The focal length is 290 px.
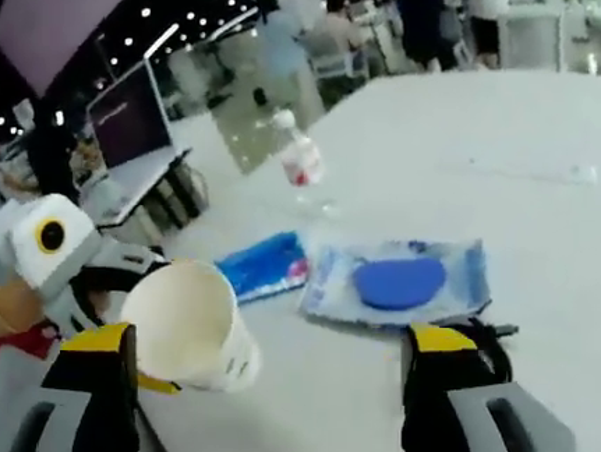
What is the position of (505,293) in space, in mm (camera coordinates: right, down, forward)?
(221, 77, 256)

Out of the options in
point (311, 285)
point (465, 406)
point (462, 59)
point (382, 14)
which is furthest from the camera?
point (382, 14)

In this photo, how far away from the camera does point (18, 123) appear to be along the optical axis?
8.394 feet

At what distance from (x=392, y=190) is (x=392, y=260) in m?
0.165

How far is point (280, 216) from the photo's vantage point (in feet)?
1.760

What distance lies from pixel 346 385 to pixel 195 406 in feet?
0.561

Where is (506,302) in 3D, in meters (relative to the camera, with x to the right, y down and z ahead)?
(0.218, 0.084, 0.248)

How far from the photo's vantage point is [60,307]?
0.527 ft

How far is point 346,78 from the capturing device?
2.680m

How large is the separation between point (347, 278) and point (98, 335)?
0.301 metres

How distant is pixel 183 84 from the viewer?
432.3 cm

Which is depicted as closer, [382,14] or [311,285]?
[311,285]

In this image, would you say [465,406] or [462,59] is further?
[462,59]

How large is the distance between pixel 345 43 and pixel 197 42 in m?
2.933

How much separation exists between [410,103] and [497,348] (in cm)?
69.3

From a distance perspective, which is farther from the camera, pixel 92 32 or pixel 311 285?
pixel 92 32

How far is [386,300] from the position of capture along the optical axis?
11.78 inches

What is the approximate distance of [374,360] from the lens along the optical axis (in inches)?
10.55

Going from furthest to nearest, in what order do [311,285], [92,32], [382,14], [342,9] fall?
[382,14], [342,9], [92,32], [311,285]

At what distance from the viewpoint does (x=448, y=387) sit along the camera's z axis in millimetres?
75

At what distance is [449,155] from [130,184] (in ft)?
2.194

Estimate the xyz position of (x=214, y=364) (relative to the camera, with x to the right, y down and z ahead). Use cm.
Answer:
(-4.0, 6.9, 12.9)

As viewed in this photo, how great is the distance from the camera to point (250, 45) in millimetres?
4154
